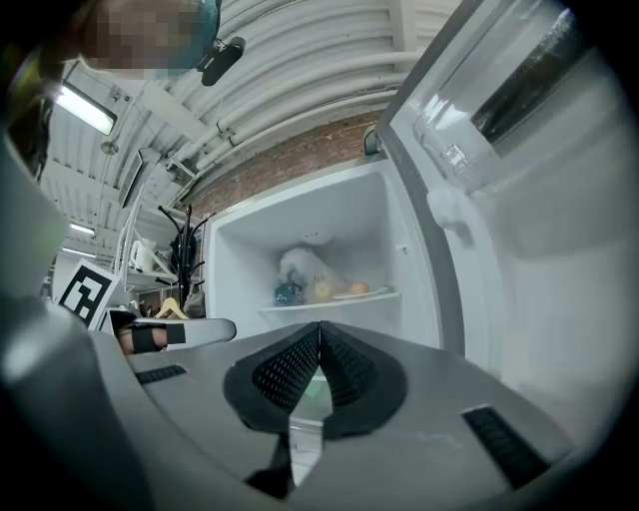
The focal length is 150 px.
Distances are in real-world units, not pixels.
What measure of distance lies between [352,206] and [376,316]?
458mm

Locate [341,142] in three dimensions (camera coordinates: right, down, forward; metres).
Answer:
(0.165, -0.790, 0.934)

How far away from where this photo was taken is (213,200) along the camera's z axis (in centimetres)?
129.3

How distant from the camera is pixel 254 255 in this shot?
1.562ft

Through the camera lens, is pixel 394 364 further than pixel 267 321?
No

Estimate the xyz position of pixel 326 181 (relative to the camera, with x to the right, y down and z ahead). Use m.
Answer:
(0.015, -0.133, 0.266)

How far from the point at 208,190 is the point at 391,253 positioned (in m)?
1.869

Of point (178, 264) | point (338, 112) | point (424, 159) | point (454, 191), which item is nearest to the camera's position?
point (454, 191)

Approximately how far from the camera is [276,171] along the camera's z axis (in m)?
1.073

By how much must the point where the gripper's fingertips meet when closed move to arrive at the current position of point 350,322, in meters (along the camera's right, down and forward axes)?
(0.140, 0.240, 0.482)

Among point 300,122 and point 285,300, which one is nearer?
point 285,300

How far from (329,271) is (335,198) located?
317 millimetres

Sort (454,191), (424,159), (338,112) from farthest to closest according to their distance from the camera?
(338,112) → (424,159) → (454,191)

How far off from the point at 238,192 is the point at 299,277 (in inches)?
42.97

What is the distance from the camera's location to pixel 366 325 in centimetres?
56.6

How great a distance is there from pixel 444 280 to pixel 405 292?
17.9cm

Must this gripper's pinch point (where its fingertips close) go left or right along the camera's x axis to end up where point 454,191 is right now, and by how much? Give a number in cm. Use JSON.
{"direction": "right", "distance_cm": 10.1}

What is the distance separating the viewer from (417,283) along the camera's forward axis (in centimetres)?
19.9

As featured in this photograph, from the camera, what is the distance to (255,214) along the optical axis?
1.053ft

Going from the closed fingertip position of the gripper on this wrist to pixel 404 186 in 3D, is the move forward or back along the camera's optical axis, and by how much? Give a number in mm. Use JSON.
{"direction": "forward", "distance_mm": 53}

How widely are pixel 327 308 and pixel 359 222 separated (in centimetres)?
40.2

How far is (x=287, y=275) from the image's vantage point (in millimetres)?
518

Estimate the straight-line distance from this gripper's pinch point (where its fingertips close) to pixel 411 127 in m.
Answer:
0.221

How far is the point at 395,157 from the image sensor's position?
0.161m

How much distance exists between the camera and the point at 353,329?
91mm

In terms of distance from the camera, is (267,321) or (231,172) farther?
(231,172)

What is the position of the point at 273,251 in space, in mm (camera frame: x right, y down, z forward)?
(-167, -6, 537)
